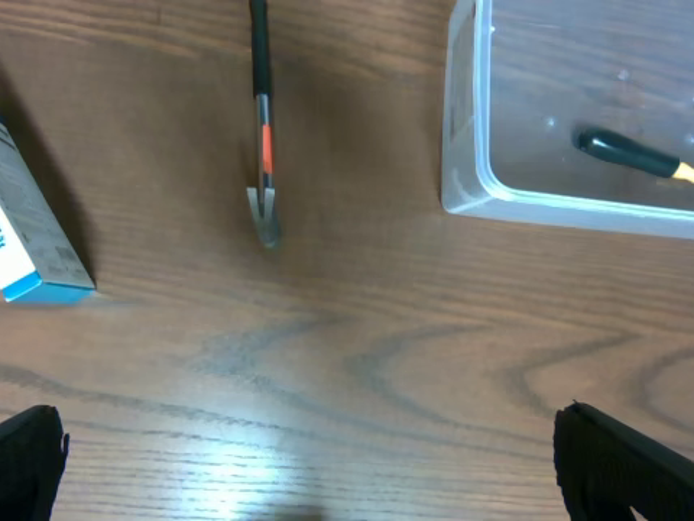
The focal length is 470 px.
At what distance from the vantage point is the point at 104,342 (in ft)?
1.010

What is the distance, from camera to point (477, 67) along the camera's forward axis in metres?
0.266

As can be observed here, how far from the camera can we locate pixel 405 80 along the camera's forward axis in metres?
0.361

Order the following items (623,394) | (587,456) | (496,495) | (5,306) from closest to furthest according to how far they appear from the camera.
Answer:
(587,456), (5,306), (496,495), (623,394)

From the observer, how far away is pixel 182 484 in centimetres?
30.5

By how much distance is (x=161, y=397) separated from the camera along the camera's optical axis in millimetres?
309

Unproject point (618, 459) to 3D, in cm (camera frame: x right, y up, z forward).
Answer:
(4.4, -3.2, 7.7)

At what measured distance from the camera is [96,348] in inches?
12.07

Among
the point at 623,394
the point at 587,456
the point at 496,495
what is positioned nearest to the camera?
the point at 587,456

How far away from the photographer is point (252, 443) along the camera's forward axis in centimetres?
31.4

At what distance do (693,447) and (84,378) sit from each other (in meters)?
0.440

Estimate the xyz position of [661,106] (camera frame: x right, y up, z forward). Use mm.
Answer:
(254, 125, 389)

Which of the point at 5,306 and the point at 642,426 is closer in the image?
the point at 5,306

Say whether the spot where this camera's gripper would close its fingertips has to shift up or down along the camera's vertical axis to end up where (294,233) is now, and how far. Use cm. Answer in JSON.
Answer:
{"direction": "up", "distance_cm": 5.3}

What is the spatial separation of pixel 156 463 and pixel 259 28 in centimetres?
31.3

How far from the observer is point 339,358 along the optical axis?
1.079ft

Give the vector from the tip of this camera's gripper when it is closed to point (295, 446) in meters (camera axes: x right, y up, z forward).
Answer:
(-0.030, -0.093, 0.223)

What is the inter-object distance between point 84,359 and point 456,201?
10.74 inches

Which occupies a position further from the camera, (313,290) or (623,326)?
(623,326)

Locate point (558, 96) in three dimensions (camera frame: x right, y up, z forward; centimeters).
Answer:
(16.6, 13.0, 37.7)

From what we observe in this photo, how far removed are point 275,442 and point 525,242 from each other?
9.13 inches

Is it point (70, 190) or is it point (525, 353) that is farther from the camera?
point (525, 353)

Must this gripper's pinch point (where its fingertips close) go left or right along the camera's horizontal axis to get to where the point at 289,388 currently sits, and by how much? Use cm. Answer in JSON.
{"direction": "left", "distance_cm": 3.4}

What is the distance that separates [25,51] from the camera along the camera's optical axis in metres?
0.322

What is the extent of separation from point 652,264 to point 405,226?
0.645 feet

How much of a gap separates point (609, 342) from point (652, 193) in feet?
0.407

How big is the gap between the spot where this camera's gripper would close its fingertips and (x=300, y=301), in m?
0.236
